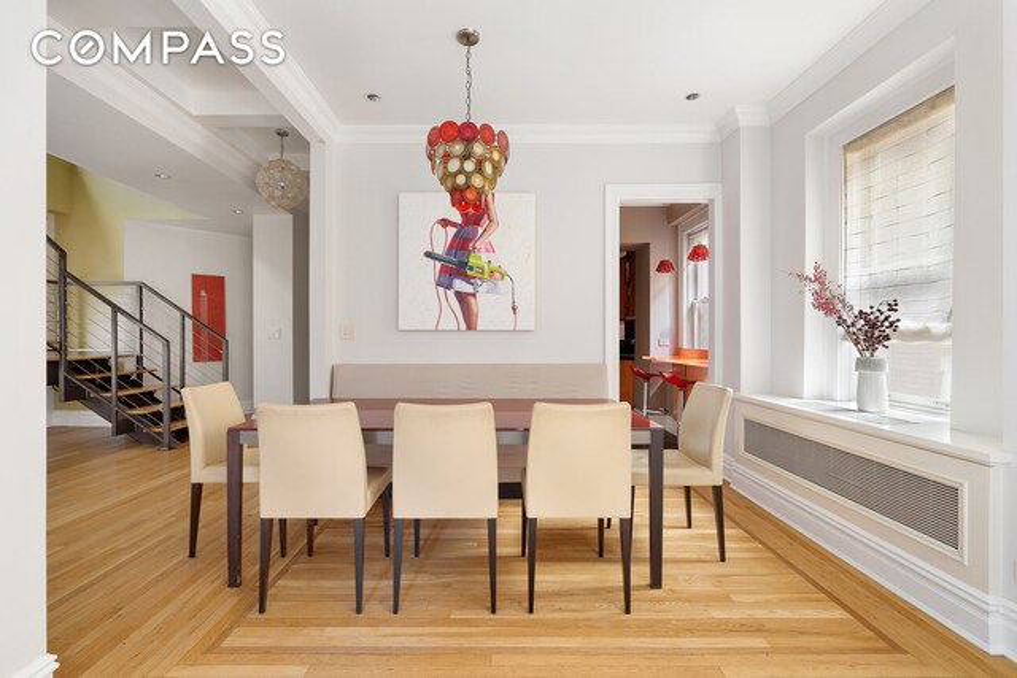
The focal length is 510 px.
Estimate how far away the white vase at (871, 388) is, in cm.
265.2
